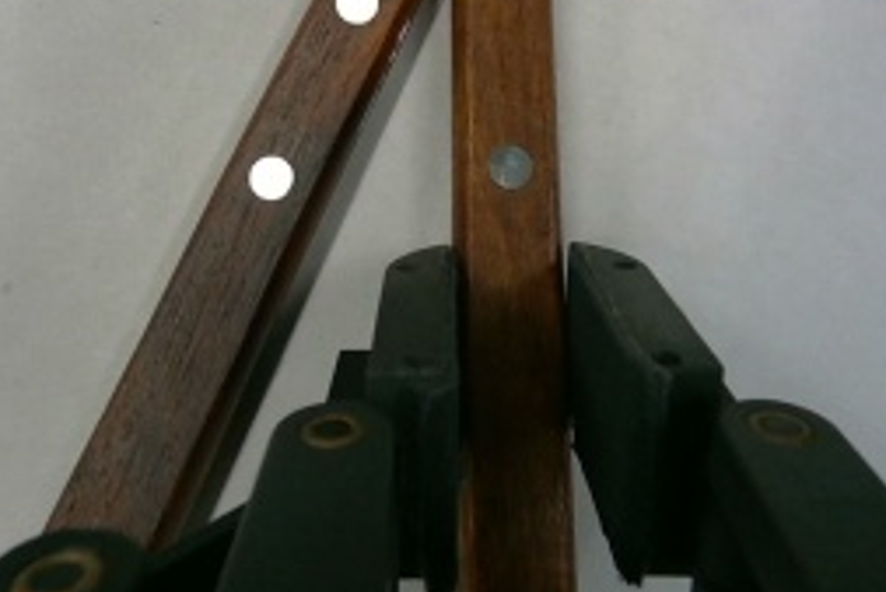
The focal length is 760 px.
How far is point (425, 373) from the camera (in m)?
0.070
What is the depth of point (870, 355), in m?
0.113
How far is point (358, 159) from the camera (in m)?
0.113
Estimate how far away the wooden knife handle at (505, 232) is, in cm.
8.7
